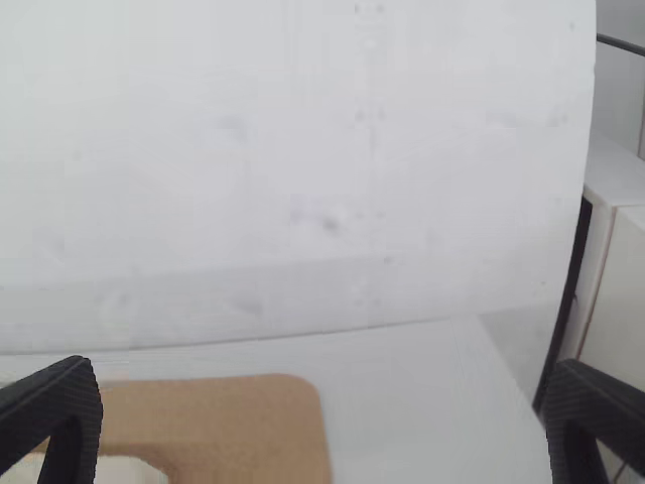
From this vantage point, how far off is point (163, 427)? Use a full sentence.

In this image, the depth of point (163, 427) is roughly 43.7cm.

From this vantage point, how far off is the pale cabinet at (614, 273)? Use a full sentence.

In this image, the depth of the pale cabinet at (614, 273) is roughly 74.4cm.

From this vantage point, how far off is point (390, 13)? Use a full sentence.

In this image, the depth of point (390, 13) is roughly 47.5cm.

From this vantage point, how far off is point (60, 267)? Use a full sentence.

In this image, the depth of point (60, 267) is roughly 55.0cm.

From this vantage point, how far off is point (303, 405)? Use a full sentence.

In this image, the depth of point (303, 405) is roughly 46.2cm.

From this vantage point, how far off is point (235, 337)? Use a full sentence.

In this image, the depth of point (235, 337) is roughly 64.1cm.

